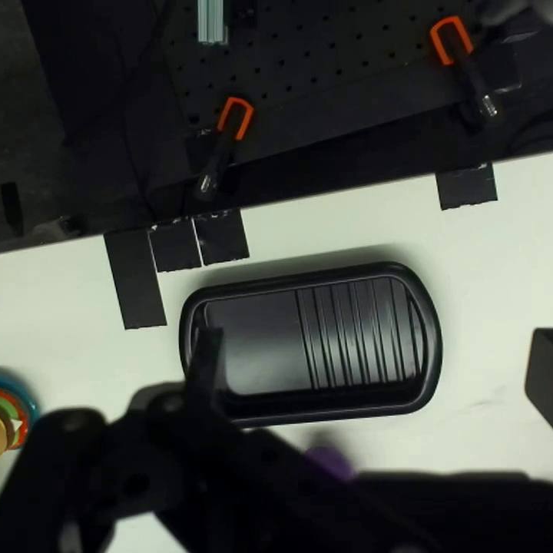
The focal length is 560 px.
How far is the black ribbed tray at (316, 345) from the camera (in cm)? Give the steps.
Real span ≈ 15.1 cm
Opposite edges: (303, 273), (316, 421)
Span in the image = √((316 - 303)² + (421 - 273)²) = 149 px
Distance from the camera = focal length × real span / span in the image = 560 × 15.1 / 149 = 56.8 cm
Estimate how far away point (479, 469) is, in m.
0.58
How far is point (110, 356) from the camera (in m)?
0.64
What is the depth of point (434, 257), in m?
0.54
